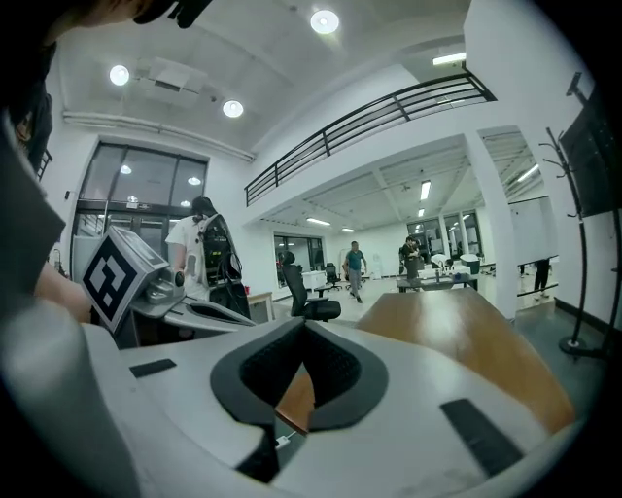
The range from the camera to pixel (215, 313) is 6.0 inches.
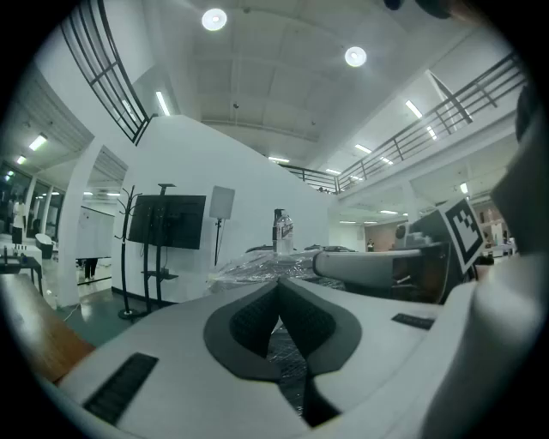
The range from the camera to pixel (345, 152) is 202.9 inches.
